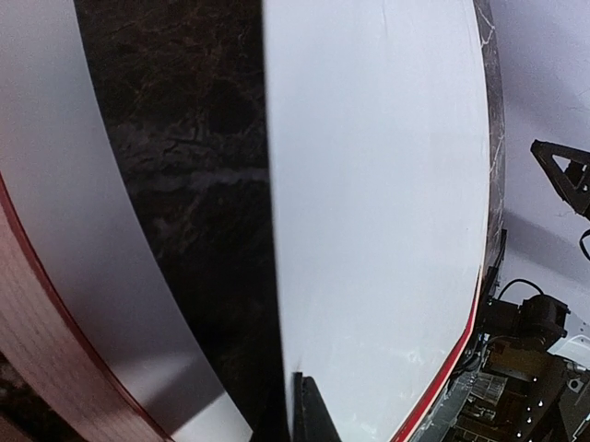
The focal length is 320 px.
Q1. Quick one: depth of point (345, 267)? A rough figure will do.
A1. 5 inches

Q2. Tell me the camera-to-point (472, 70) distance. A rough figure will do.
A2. 9 inches

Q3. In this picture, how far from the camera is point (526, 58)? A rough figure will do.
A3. 14 inches

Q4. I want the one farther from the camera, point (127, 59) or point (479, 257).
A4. point (479, 257)

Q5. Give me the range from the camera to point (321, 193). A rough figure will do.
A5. 4 inches

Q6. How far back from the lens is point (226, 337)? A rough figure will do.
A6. 4 inches

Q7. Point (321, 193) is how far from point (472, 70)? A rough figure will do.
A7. 10 inches

